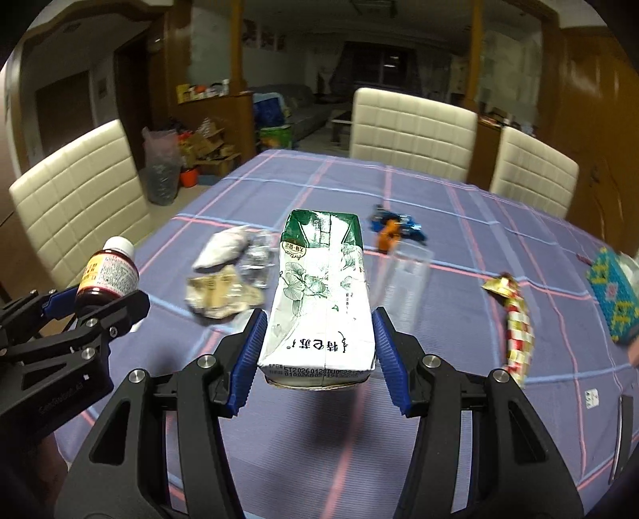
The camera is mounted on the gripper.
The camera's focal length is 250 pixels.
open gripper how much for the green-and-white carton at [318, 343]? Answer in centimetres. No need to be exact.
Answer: 5 cm.
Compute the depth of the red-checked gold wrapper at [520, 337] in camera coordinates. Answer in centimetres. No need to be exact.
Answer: 18 cm.
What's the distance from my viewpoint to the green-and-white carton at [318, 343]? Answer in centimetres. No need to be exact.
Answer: 10 cm.
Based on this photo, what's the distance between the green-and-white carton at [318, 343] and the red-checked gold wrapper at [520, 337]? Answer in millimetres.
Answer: 225 mm.
